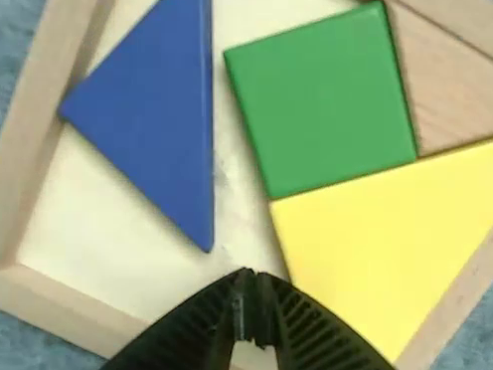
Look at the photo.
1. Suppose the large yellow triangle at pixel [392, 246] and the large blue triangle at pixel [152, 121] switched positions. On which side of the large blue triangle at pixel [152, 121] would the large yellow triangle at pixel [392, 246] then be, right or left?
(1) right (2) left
(2)
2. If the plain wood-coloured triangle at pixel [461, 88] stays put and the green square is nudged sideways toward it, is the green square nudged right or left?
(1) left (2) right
(2)
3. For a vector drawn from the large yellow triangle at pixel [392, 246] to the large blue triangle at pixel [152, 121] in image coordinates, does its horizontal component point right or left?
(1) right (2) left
(2)
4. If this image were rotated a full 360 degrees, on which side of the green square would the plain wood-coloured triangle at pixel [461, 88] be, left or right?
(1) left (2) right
(2)
